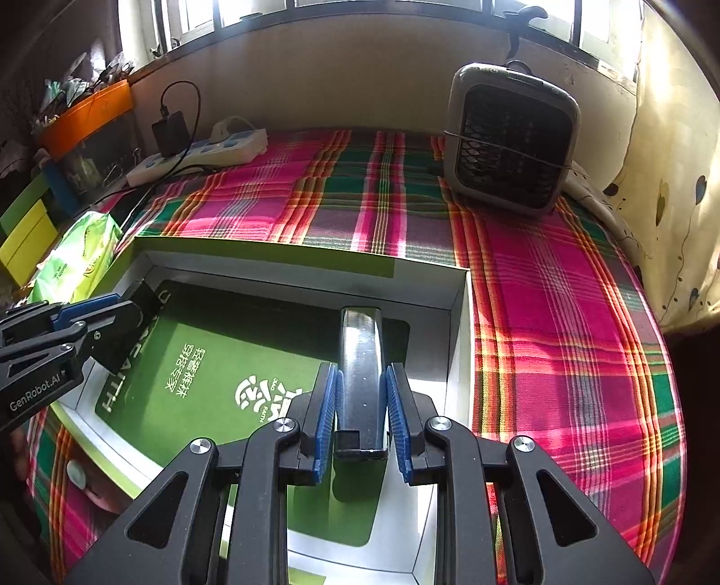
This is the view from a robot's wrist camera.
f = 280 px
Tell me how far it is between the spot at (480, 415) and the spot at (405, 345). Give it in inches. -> About 2 in
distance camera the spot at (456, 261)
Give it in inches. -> About 7 in
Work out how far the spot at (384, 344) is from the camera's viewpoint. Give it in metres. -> About 0.14 m
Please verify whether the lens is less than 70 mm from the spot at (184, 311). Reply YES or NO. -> NO
